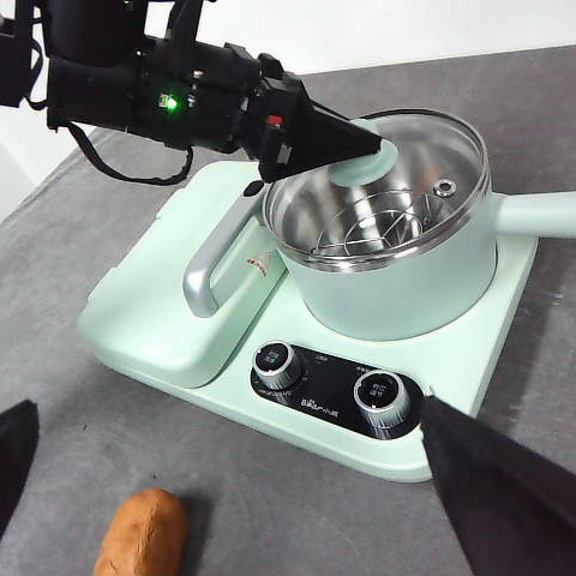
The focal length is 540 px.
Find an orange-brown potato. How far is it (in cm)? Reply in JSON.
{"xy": [143, 540], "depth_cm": 38.2}
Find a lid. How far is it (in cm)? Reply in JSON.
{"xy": [424, 155], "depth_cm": 39.3}
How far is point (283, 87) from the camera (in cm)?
32.3
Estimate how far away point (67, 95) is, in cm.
30.7
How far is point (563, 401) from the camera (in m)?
0.376
